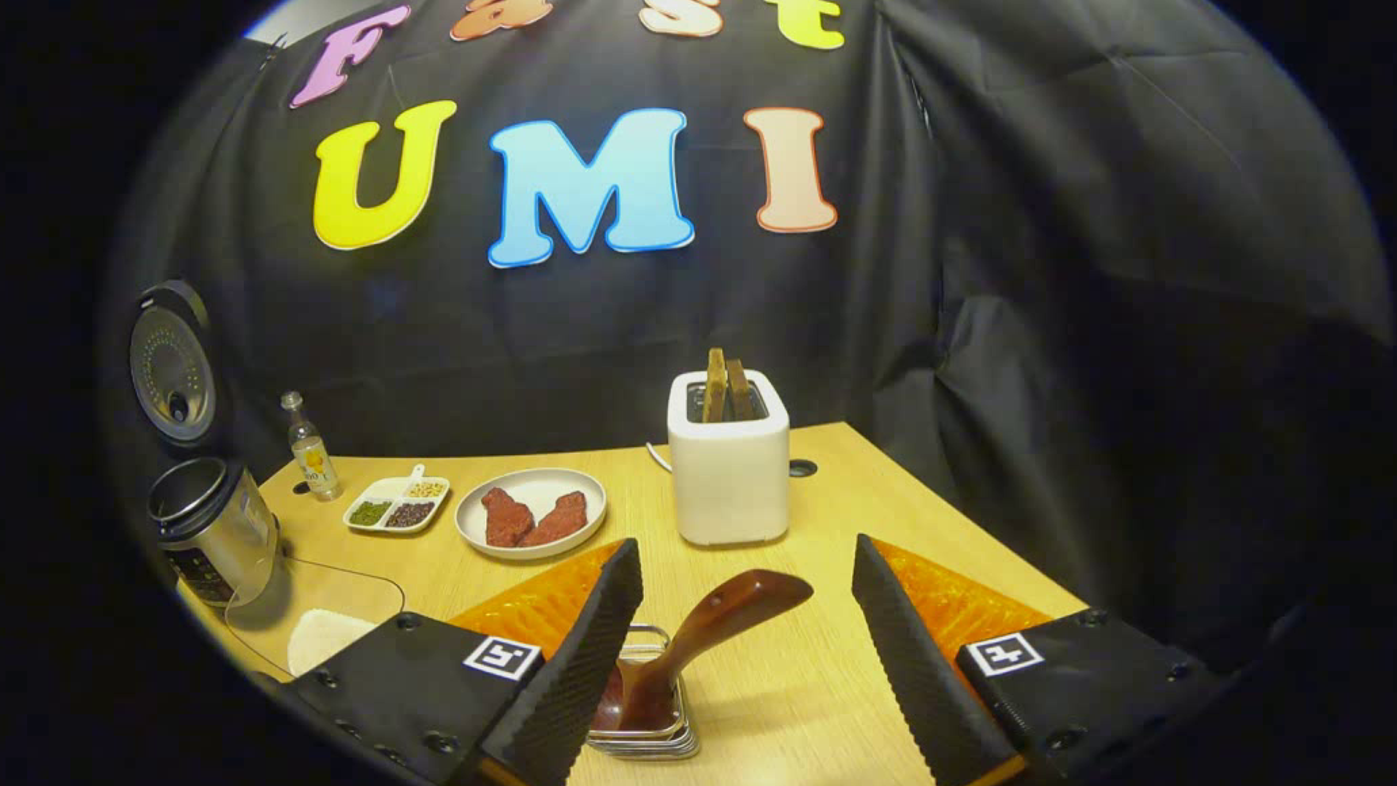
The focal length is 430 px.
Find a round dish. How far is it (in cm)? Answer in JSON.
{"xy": [534, 487], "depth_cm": 54.9}
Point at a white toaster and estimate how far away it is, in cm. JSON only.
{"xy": [726, 456], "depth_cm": 40.3}
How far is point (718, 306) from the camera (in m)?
0.753
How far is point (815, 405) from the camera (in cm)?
84.4
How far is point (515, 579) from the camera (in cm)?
36.3
